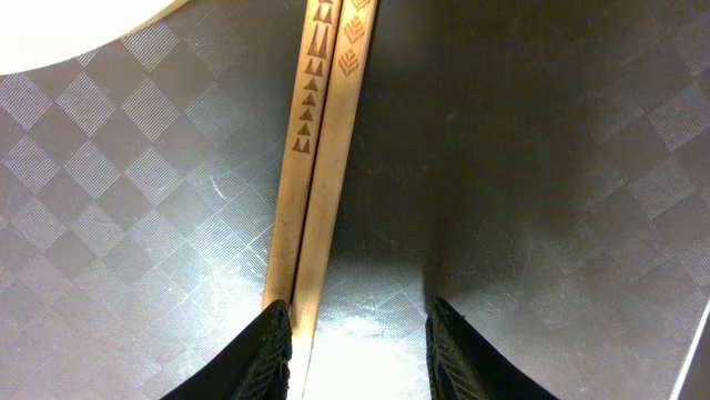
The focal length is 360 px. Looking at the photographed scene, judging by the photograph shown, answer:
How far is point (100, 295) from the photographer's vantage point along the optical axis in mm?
108

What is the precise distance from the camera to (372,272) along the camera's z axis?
101 millimetres

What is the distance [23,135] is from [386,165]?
0.327ft

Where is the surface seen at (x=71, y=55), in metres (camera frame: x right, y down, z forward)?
(-0.072, -0.037, 0.092)

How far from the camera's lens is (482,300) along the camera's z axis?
3.99 inches

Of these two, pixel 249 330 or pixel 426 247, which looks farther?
pixel 426 247

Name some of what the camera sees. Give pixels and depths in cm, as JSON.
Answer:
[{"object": "chopsticks", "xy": [322, 156], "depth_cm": 9.2}]

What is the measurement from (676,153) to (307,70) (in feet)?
0.307

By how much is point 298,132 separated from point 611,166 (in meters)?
0.080

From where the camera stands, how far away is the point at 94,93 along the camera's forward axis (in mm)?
94

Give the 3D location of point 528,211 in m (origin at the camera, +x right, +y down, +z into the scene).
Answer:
(0.047, 0.004, 0.095)

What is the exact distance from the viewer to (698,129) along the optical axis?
0.087m

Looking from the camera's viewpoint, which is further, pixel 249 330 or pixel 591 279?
pixel 591 279

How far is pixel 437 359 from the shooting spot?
3.70 inches

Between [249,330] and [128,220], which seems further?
[128,220]

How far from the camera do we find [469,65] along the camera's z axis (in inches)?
3.43

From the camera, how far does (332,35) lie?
0.275 feet

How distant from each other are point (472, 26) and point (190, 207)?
87 millimetres
